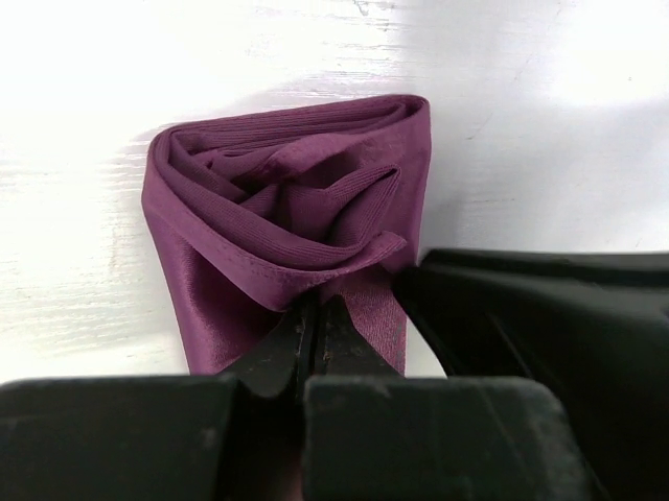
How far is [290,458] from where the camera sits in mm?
61

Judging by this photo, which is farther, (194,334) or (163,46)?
(194,334)

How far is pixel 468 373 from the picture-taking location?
0.367 feet

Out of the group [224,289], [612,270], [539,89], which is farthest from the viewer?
[539,89]

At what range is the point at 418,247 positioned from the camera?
162 millimetres

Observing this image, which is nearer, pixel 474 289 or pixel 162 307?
pixel 474 289

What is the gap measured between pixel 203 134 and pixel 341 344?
70mm

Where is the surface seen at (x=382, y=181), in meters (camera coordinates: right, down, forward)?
(0.014, -0.024, 0.129)

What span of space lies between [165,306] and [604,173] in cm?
18.5

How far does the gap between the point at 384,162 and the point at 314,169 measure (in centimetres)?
2.3

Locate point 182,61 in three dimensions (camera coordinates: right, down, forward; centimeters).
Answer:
(-4.2, -5.3, 11.1)

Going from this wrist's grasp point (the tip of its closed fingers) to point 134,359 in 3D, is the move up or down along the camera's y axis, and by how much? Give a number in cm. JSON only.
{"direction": "down", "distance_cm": 2.1}

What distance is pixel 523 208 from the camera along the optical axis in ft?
0.556

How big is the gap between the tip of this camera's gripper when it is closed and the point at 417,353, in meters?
0.060

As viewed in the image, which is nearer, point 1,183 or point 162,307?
point 1,183

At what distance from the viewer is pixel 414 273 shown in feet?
0.408

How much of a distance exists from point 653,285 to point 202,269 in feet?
0.389

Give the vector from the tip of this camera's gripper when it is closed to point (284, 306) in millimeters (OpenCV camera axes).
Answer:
(-10, -1, -24)

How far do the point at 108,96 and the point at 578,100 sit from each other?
16.1 centimetres

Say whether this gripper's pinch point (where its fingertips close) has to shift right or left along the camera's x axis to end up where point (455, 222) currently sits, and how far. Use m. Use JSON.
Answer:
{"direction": "right", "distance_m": 0.053}

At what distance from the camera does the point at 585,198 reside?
17.8 cm

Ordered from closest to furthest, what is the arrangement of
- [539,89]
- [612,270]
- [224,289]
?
[612,270], [224,289], [539,89]

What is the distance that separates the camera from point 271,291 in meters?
0.118

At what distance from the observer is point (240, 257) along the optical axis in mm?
110

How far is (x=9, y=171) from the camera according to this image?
0.363ft

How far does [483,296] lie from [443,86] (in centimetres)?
7.5

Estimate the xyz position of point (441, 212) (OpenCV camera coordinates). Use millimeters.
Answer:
(40, -17, 158)
